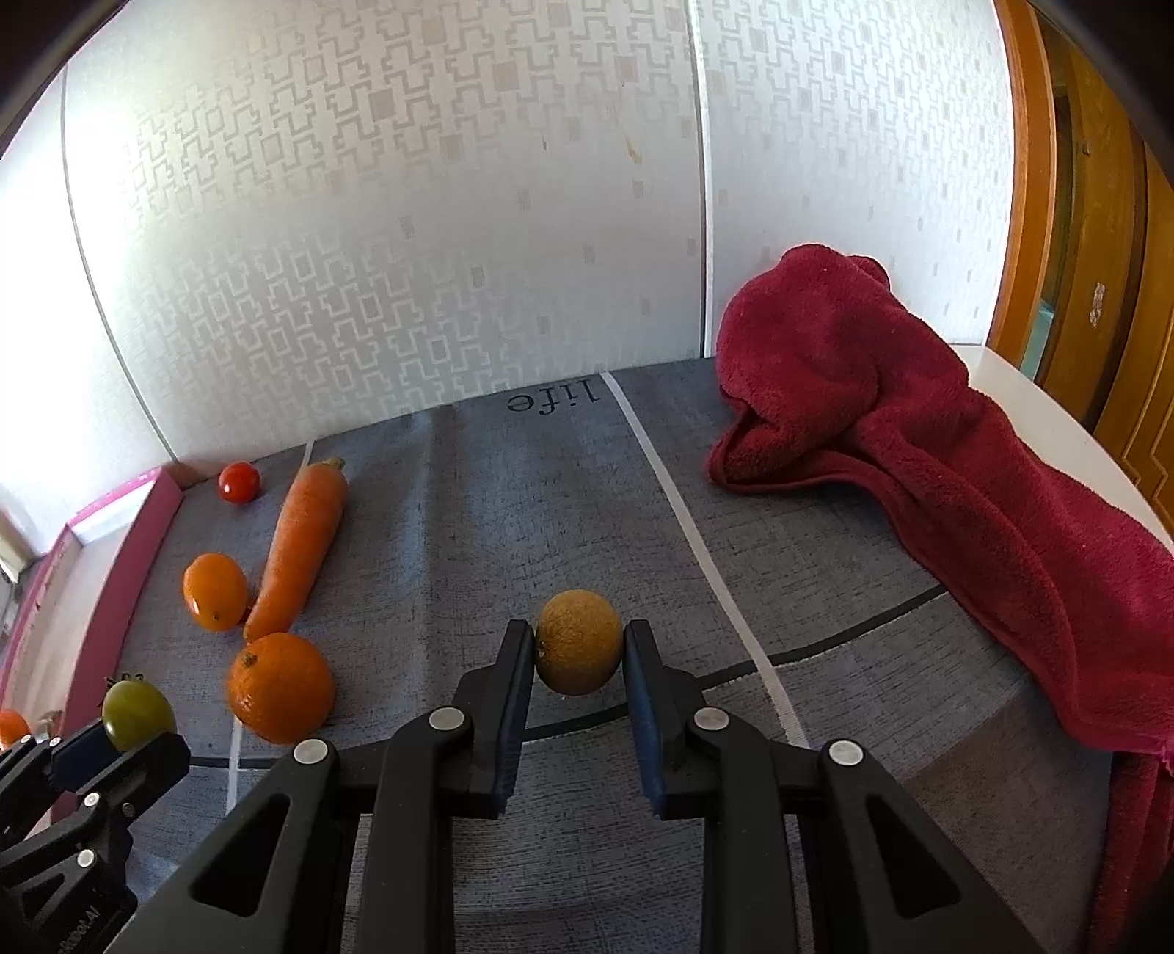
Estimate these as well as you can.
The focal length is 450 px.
Which of the small brown round fruit or the crumpled red towel is the shorter distance from the camera? The nearer one is the small brown round fruit.
How much jaw opening does the small brown round fruit require in inches? 0.9 inches, roughly.
Judging from the image, how far is the small brown round fruit at (579, 643) from the crumpled red towel at (916, 456) in inches? Roughly 6.2 inches in a straight line.
